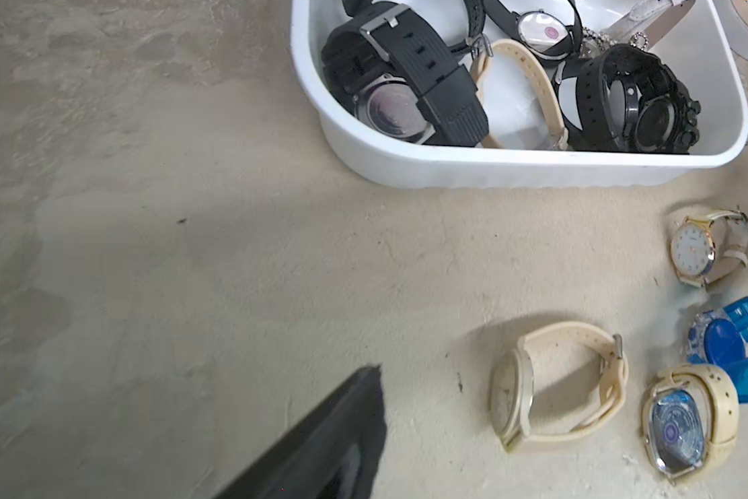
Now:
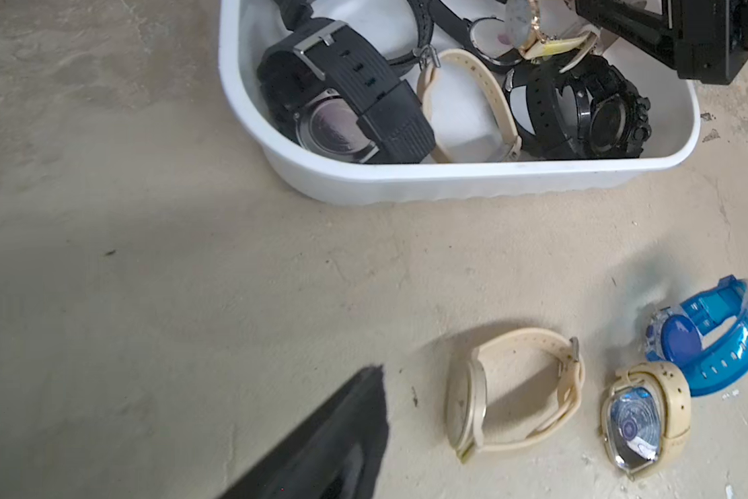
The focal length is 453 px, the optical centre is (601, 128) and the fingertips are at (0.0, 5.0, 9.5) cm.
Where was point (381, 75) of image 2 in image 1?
[441, 58]
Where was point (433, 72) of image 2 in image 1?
[486, 61]
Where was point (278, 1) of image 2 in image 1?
out of view
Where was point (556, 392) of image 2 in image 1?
[599, 388]
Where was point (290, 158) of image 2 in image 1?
[353, 134]
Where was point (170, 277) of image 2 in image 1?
[234, 248]
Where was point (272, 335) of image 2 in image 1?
[326, 310]
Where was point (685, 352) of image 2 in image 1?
[727, 358]
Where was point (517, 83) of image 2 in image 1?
[568, 75]
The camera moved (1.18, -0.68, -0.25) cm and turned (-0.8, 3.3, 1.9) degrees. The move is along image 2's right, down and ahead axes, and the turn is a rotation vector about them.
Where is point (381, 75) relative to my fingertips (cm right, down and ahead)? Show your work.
In image 1: (441, 58)
Lens distortion: small
With the camera's turn undone = (441, 58) rotated by (0.8, -3.3, -1.9) degrees = (408, 56)
Parallax in x = 408 - 381 = 27 px
Pixels from centre = 408 - 601 = -193 px
Depth = (focal length * move right - pixels from centre * move ahead) / parallax = (453 * 1.18 - (-193) * (-0.25)) / 27 = (534.54 - 48.25) / 27 = 486.29 / 27 = 18.0 cm
Right of the camera = (x - centre x) * depth / focal length = (381 - 601) * 18.0 / 453 = -8.7 cm
Down from the camera = (y - centre y) * depth / focal length = (75 - 128) * 18.0 / 453 = -2.1 cm
From the fingertips = (right, down, depth) - fingertips = (-8.7, -2.1, 18.0) - (0.0, 5.0, 9.5) = (-8.7, -7.1, 8.5) cm
Between the fingers? no
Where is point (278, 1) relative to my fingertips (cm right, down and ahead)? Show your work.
In image 1: out of view, so can't triangulate
Depth ≈ 22.2 cm
Right of the camera ≈ -15.8 cm
Down from the camera ≈ -5.8 cm
From the fingertips = (right, down, depth) - fingertips = (-15.8, -5.8, 22.2) - (0.0, 5.0, 9.5) = (-15.8, -10.8, 12.7) cm
Between the fingers? no
